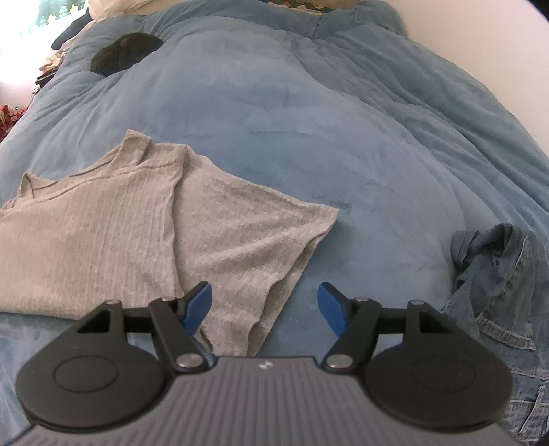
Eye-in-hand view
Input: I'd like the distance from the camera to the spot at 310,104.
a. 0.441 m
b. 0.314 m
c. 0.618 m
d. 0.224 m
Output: b
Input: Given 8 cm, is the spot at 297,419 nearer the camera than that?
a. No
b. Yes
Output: b
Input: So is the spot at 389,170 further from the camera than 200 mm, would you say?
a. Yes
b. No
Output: a
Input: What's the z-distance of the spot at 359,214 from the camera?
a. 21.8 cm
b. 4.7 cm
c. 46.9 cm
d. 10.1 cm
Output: a
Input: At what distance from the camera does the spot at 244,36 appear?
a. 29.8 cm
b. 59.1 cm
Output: b
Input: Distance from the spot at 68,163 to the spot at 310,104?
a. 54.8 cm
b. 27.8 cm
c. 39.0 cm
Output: c
